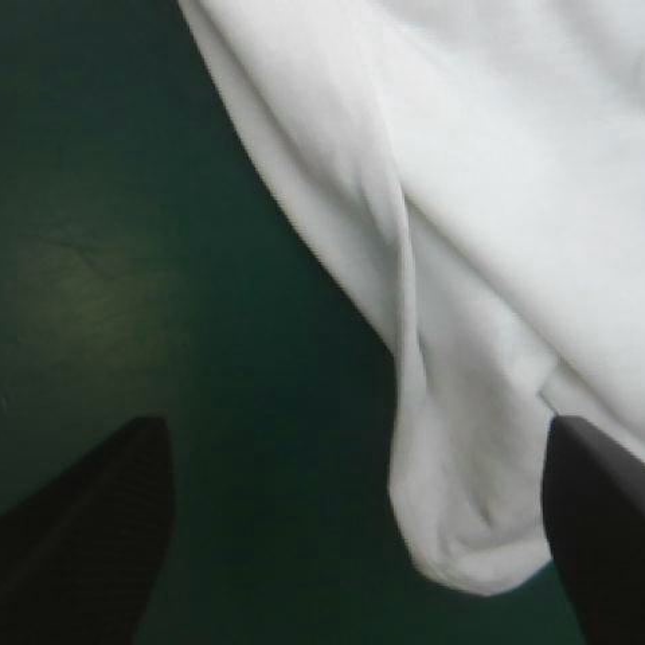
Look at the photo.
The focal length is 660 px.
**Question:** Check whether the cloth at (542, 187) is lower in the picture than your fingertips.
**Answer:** No

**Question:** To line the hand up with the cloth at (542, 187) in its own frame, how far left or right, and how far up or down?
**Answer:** 45 millimetres right, 37 millimetres up

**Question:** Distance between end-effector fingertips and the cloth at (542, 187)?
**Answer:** About 85 millimetres

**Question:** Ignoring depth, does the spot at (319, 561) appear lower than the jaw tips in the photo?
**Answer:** Yes

